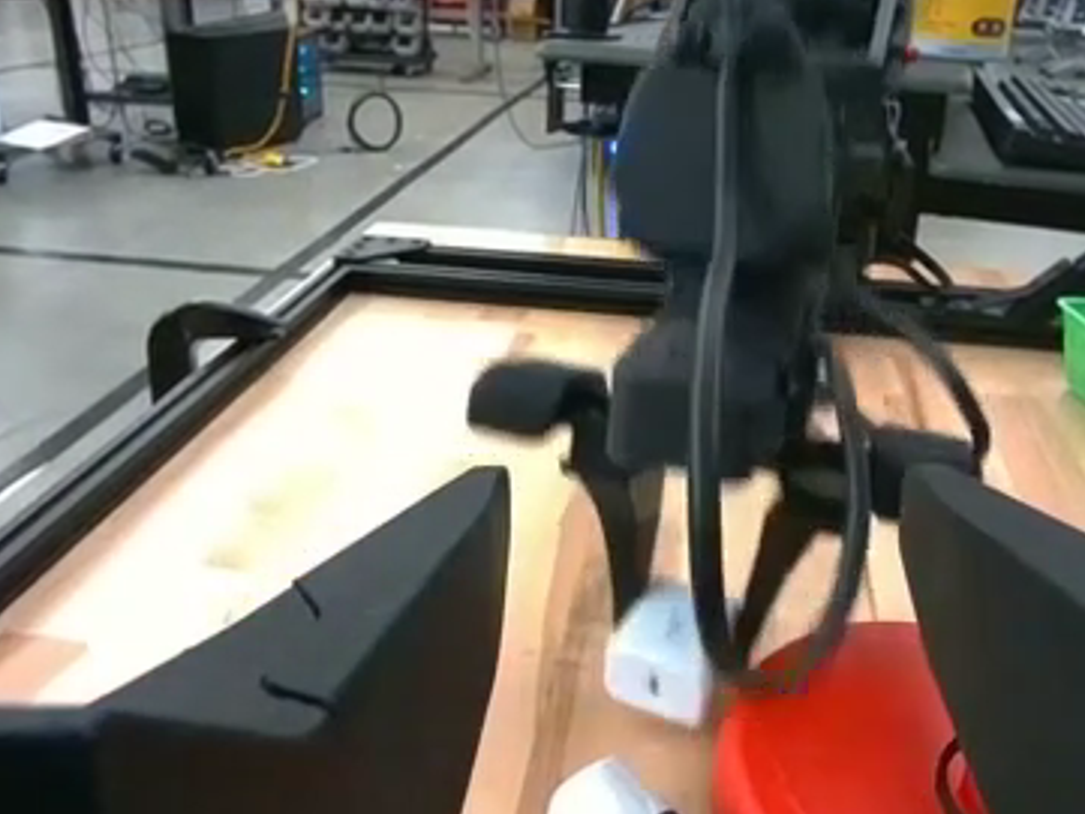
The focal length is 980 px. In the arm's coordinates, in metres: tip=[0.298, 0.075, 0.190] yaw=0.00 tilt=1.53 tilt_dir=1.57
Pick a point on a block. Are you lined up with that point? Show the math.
Block: at (662, 662)
Where the gripper would land if lowered vertically: below the image
Offset right in the image ≈ 0.006 m
Offset up in the image ≈ 0.178 m
Image right, in the arm's axes = (cos(yaw), sin(yaw)) = (cos(0.00), sin(0.00)) = (1.000, 0.000)
Image up, in the arm's axes = (-sin(yaw), cos(yaw)) = (0.000, 1.000)
Move = offset right × image right + offset up × image up = 0.006 × (1.000, 0.000) + 0.178 × (0.000, 1.000) = (0.006, 0.178) m
New position = tip + move = (0.298, 0.075) + (0.006, 0.178) = (0.304, 0.253) m
Length of the move = √(0.006² + 0.178²) = 0.178 m
Lined up (within 0.02 m)? 0.178 ≥ 0.02, so no
